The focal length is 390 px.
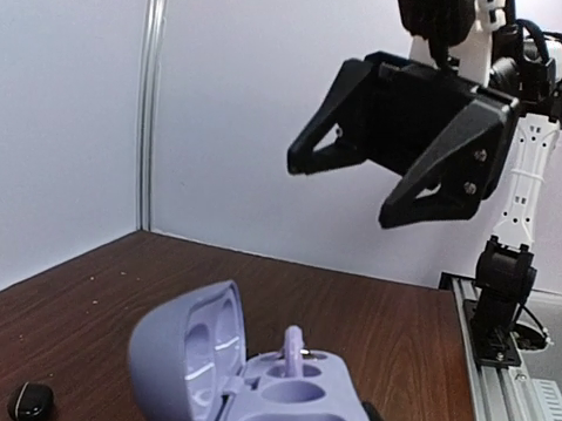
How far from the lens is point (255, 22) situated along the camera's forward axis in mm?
785

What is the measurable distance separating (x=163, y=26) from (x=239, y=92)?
0.271 meters

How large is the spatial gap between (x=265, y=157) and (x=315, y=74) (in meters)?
0.205

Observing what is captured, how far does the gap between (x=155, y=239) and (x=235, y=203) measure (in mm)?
199

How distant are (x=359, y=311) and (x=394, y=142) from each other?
426mm

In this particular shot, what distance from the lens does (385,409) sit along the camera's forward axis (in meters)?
0.385

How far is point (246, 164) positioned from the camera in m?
0.854

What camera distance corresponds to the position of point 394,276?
2.612 ft

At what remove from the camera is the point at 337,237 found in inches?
32.25

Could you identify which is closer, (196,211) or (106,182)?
(106,182)

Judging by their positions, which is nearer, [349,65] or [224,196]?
[349,65]

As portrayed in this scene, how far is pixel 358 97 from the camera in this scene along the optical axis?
219mm

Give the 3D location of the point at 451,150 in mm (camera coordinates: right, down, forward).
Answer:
(79, -28, 171)

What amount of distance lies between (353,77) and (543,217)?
665 mm

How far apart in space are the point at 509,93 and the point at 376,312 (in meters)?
0.440

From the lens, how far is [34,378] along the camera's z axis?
0.362m

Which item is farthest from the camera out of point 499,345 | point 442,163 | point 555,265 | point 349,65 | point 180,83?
point 180,83

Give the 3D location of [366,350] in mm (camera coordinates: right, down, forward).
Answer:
(115, 188, 501)

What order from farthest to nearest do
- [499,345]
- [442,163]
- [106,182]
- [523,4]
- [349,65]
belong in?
[106,182]
[523,4]
[499,345]
[349,65]
[442,163]

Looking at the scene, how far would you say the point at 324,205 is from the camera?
816mm

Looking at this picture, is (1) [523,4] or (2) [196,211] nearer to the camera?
(1) [523,4]

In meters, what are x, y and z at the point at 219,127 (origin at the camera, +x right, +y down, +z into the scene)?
(-0.136, -0.185, 0.857)

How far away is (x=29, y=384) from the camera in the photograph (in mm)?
327
